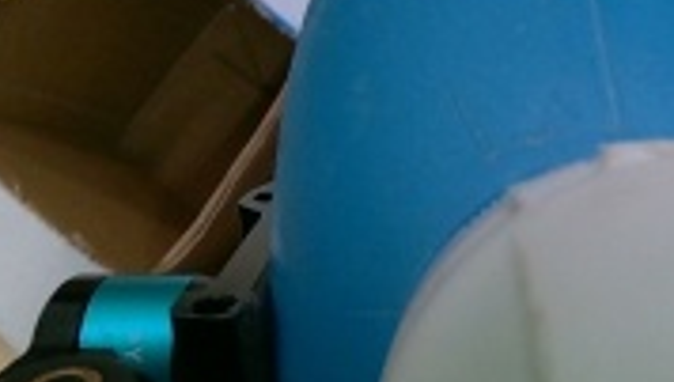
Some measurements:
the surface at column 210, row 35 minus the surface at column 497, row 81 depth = 37.6 centimeters.
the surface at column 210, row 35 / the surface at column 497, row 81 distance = 39.1 centimeters.
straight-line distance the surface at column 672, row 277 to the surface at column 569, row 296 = 0.8 centimeters.
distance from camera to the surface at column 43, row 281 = 47.5 centimeters.
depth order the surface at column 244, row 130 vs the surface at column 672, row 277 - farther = The surface at column 244, row 130.
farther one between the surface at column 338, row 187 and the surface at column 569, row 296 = The surface at column 338, row 187.
